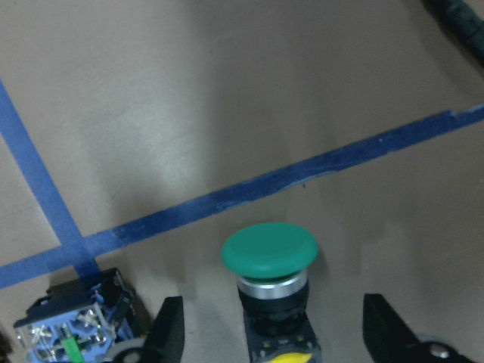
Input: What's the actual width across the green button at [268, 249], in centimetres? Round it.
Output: 4 cm
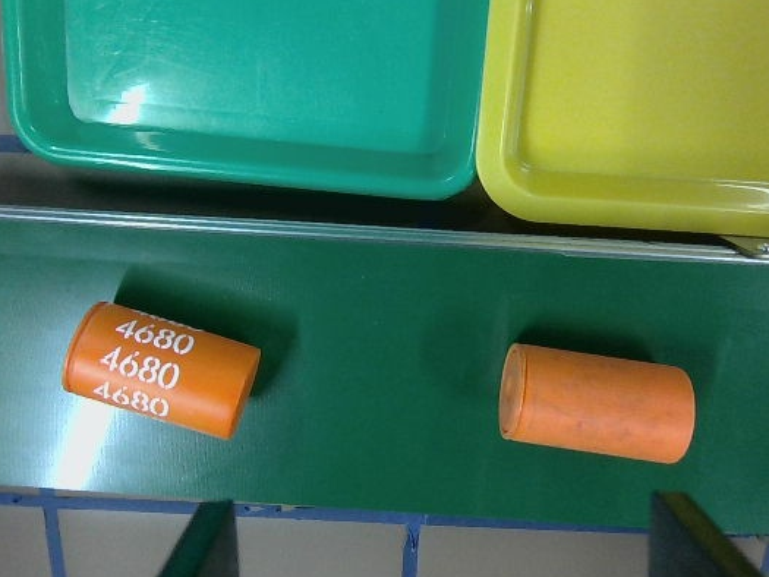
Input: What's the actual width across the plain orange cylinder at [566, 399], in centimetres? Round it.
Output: 4 cm
